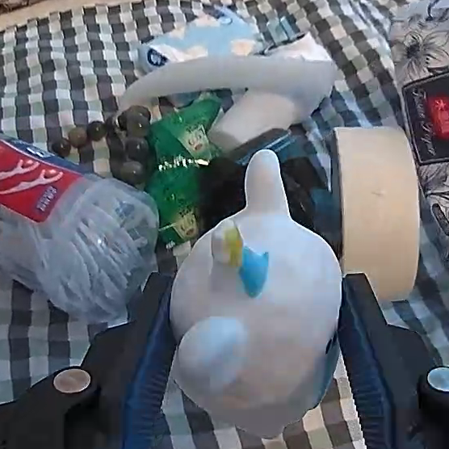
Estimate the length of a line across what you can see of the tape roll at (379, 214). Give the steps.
True span ~ 3.1 cm
Edges: (341, 215), (420, 211)
Apparent span = sqrt((420 - 341)**2 + (215 - 211)**2) = 79 px
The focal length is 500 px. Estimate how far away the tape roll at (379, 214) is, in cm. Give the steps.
Depth = focal length * true span / apparent span = 500 * 3.1 / 79 = 19.6 cm
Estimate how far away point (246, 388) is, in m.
0.089
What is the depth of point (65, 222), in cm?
18.6
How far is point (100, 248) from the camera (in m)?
0.192
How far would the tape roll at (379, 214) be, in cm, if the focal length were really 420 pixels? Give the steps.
Depth = focal length * true span / apparent span = 420 * 3.1 / 79 = 16.5 cm
